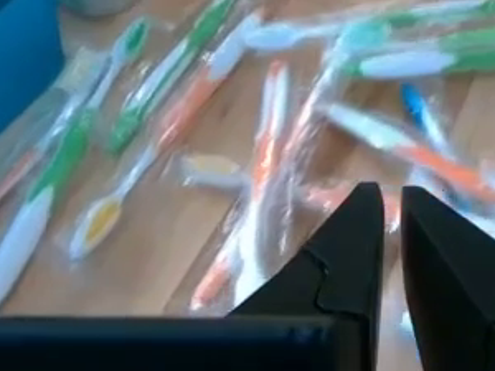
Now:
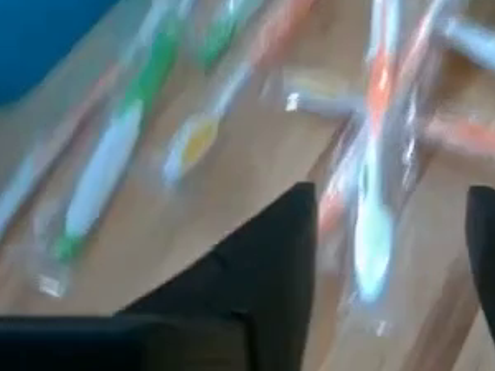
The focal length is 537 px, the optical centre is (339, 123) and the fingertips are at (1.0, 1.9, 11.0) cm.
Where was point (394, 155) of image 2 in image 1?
[274, 221]
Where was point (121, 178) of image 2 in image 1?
[29, 259]
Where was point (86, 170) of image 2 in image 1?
out of view
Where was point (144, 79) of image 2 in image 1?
[56, 167]
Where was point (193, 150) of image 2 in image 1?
[97, 230]
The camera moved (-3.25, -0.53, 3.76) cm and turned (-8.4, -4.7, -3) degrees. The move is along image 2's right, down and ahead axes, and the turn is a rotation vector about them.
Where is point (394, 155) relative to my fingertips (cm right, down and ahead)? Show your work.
In image 1: (274, 221)
Lens distortion: small
Corrected for the turn = (274, 221) rotated by (8.4, 4.7, 3) degrees = (316, 139)
Disparity in x = 316 - 394 = -78 px
Pixels from centre = 316 - 339 = -23 px
Depth = (focal length * move right - pixels from centre * move ahead) / disparity = (537 * (-3.25) - (-23) * 3.76) / (-78) = (-1745.25 - (-86.48)) / (-78) = -1658.77 / (-78) = 21.3 cm
Right of the camera = (x - centre x) * depth / focal length = (394 - 339) * 21.3 / 537 = 2.2 cm
Down from the camera = (y - centre y) * depth / focal length = (155 - 123) * 21.3 / 537 = 1.3 cm
Offset = (right, down, depth) - fingertips = (2.2, 1.3, 21.3) - (1.0, 1.9, 11.0) = (1.2, -0.6, 10.3) cm
Between the fingers? no
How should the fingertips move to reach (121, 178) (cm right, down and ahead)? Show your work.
In image 1: (29, 259)
Lens distortion: small
Corrected for the turn = (29, 259) rotated by (8.4, 4.7, 3) degrees = (87, 160)
Disparity in x = 87 - 121 = -34 px
Pixels from centre = 87 - 339 = -252 px
Depth = (focal length * move right - pixels from centre * move ahead) / disparity = (537 * (-3.25) - (-252) * 3.76) / (-34) = (-1745.25 - (-947.52)) / (-34) = -797.73 / (-34) = 23.5 cm
Right of the camera = (x - centre x) * depth / focal length = (121 - 339) * 23.5 / 537 = -9.5 cm
Down from the camera = (y - centre y) * depth / focal length = (178 - 123) * 23.5 / 537 = 2.4 cm
Offset = (right, down, depth) - fingertips = (-9.5, 2.4, 23.5) - (1.0, 1.9, 11.0) = (-10.5, 0.5, 12.5) cm
Between the fingers? no
